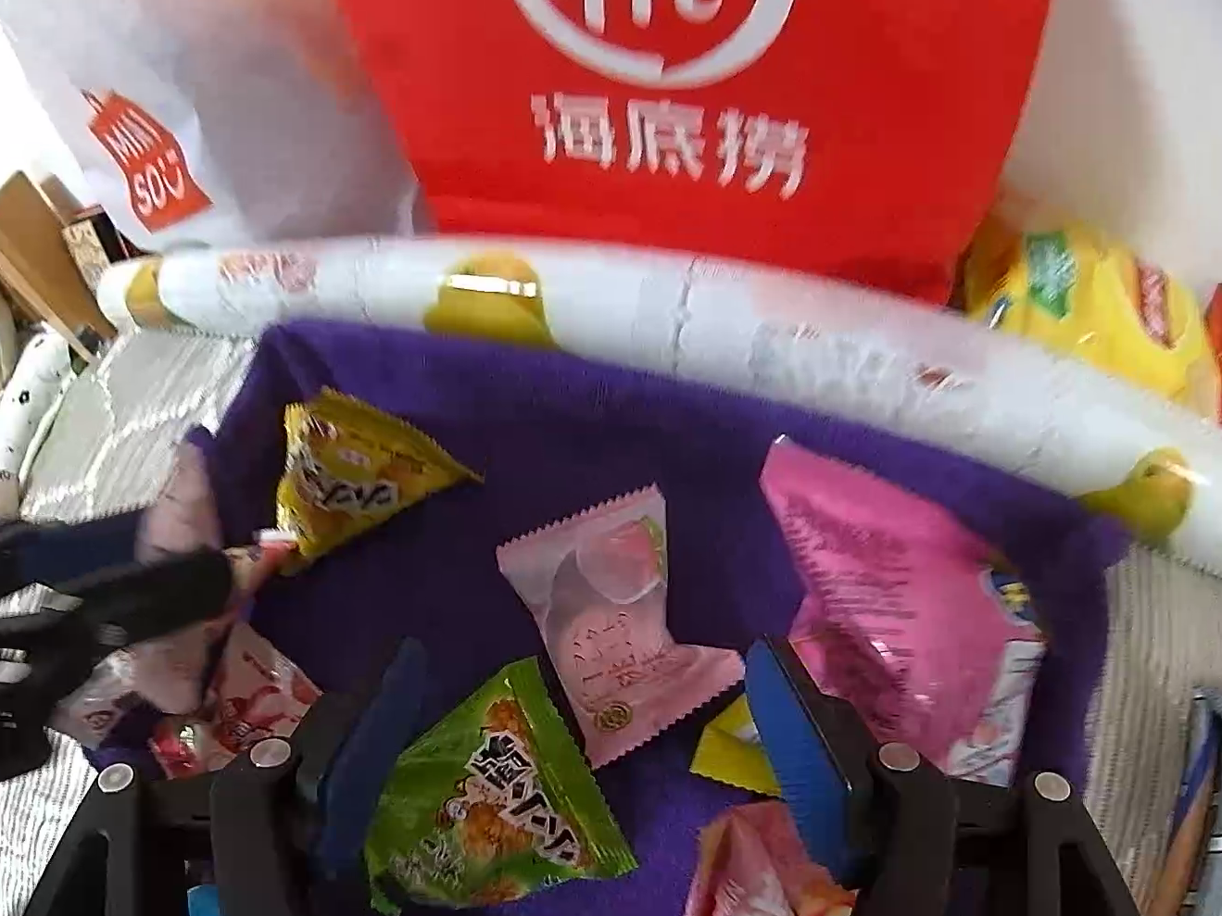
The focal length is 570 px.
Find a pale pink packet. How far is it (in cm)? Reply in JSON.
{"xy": [591, 575], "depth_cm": 16.6}
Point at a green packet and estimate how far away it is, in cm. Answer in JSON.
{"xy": [493, 809], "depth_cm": 12.6}
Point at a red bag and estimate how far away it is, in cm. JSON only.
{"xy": [766, 61], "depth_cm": 12.0}
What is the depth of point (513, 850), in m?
0.12
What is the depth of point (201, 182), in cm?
19.2
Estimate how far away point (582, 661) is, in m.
0.16
